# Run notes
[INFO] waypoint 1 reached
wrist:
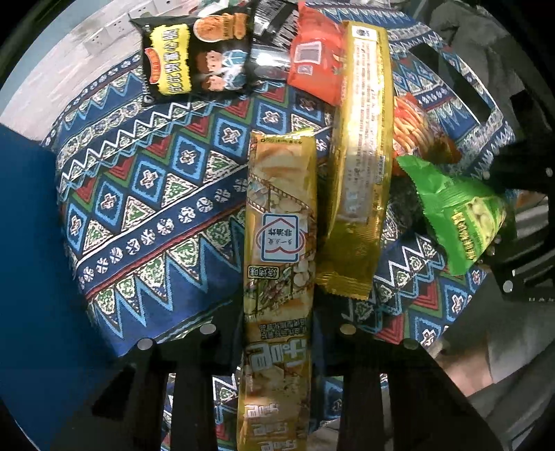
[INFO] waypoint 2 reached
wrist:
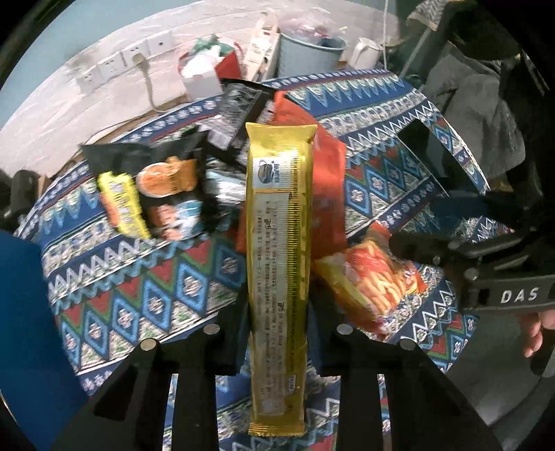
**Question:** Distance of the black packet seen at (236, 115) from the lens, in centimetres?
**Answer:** 16.0

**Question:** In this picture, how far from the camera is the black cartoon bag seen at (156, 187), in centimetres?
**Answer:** 11.3

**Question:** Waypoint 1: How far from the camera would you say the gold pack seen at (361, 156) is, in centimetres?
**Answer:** 10.1

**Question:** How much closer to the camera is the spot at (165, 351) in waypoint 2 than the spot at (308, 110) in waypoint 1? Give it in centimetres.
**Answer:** 9.0

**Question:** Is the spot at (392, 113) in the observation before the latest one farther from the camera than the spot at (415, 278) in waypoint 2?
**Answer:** nope

